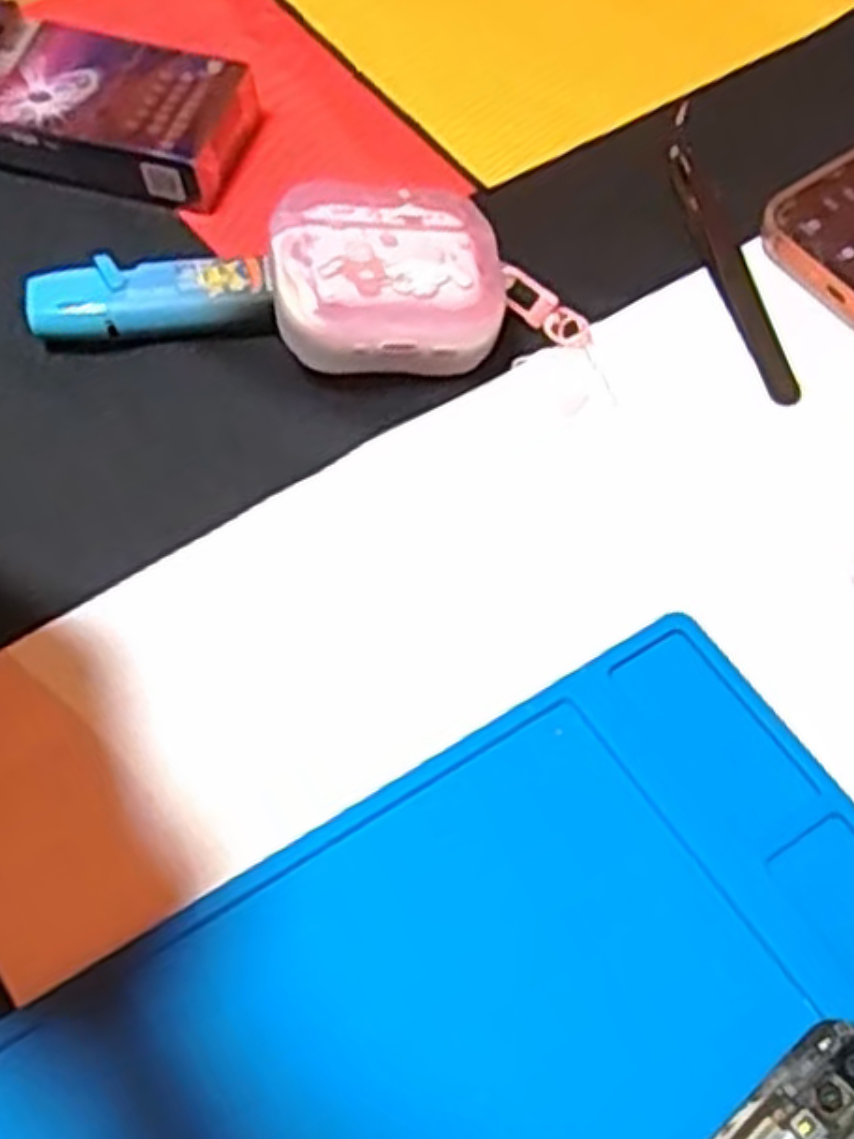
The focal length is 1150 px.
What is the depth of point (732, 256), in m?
0.365
